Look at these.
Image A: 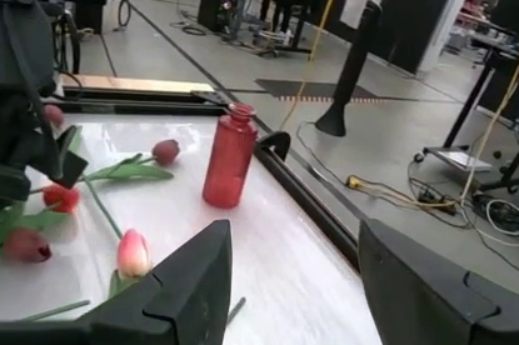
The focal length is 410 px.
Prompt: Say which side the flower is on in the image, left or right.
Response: left

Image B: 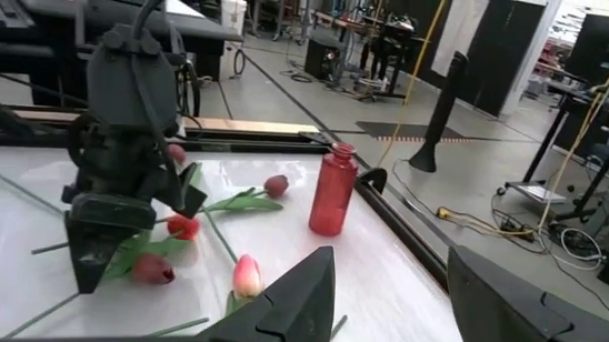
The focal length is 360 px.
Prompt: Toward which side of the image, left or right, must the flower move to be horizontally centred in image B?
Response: right

